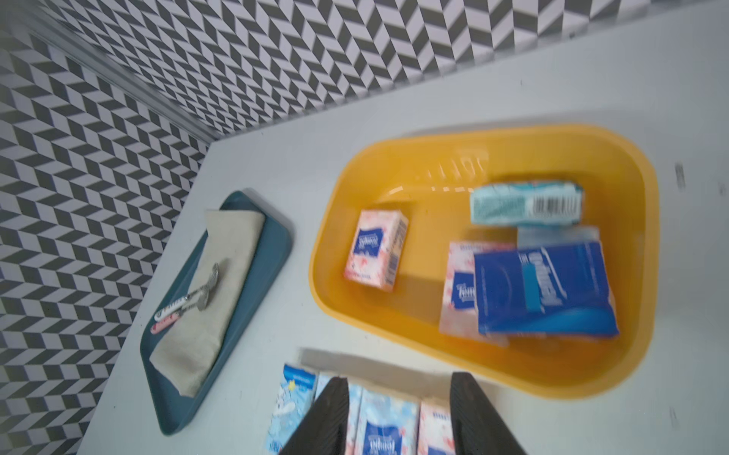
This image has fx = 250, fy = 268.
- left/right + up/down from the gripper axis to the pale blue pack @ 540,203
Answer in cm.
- Move 10.8 cm right and 2.7 cm up.
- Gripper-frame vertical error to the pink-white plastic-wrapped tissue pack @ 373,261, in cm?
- Shift 4.2 cm down.
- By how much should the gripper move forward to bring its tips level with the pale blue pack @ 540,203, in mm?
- The pale blue pack @ 540,203: 107 mm.
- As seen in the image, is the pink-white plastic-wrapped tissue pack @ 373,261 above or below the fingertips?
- In the image, the pink-white plastic-wrapped tissue pack @ 373,261 is above the fingertips.
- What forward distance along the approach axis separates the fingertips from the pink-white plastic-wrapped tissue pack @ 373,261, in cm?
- About 14.5 cm.
